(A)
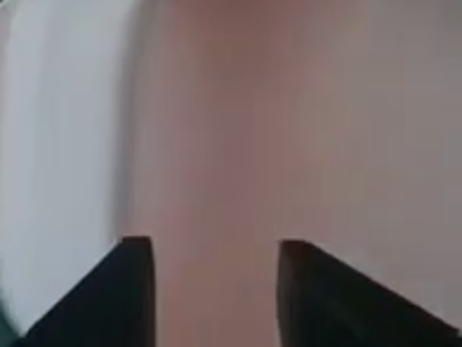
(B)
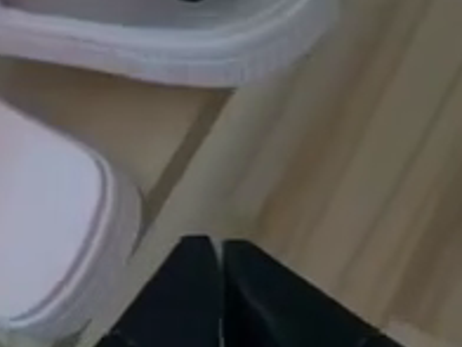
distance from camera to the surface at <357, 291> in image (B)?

40.8 cm

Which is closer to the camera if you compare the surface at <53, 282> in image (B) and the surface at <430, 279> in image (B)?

the surface at <53, 282> in image (B)

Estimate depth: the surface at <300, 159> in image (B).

46.0 cm

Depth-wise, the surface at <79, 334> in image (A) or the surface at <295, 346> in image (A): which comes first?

the surface at <79, 334> in image (A)

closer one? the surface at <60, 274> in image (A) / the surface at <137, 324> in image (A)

the surface at <137, 324> in image (A)

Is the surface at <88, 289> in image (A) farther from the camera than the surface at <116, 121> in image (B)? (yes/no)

no

